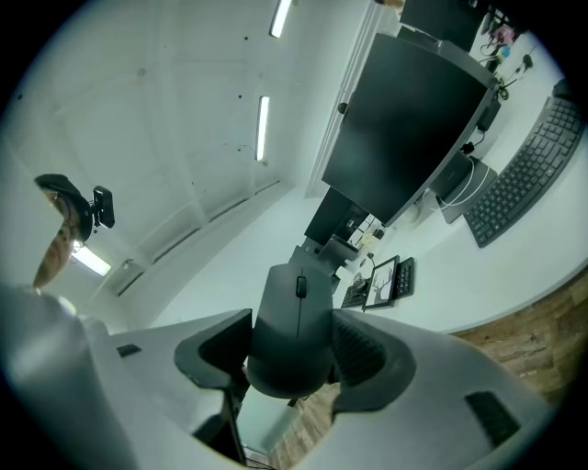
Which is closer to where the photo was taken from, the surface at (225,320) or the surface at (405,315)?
The surface at (225,320)

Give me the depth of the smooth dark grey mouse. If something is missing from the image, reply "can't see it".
3.7 inches

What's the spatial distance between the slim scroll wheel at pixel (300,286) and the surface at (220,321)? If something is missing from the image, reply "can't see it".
2.4 inches

